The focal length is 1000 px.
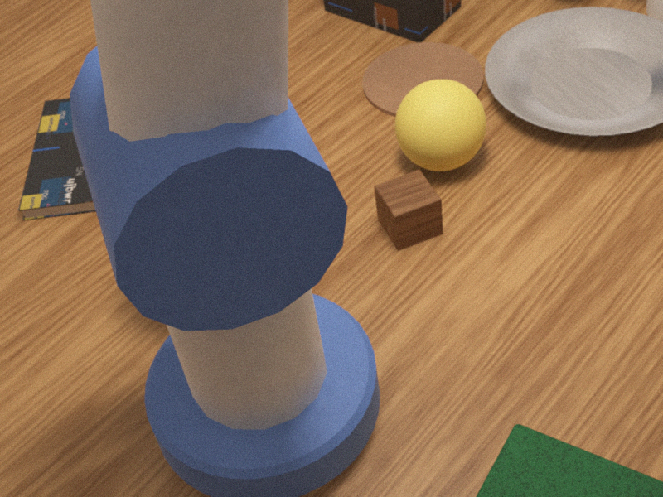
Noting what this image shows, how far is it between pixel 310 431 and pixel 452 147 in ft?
0.81

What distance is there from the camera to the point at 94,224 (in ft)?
2.48

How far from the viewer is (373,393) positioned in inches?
22.93

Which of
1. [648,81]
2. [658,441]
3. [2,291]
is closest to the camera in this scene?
[658,441]

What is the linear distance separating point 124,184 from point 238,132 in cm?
5.2

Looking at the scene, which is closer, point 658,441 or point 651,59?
point 658,441

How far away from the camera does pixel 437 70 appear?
0.83m

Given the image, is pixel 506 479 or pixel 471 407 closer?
pixel 506 479

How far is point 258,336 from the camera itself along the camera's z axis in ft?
1.68

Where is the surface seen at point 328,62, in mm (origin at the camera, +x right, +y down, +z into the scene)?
(-2, -160, 863)

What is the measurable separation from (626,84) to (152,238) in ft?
1.63

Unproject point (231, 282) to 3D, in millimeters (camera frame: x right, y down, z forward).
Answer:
(-45, 15, 455)

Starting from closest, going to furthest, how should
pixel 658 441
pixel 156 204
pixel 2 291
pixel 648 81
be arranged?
1. pixel 156 204
2. pixel 658 441
3. pixel 2 291
4. pixel 648 81

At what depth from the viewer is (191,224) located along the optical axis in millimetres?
424

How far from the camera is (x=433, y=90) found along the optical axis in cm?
71.2

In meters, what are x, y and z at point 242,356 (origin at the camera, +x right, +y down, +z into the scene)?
(-0.046, 0.056, 0.519)

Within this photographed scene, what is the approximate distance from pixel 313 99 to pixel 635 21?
0.892ft

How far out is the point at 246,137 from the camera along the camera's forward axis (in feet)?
1.35

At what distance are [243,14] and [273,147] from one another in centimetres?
5.6

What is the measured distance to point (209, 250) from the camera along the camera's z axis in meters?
0.44

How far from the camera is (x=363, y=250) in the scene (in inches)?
27.71

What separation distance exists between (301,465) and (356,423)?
0.131ft

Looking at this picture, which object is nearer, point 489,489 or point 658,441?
point 489,489
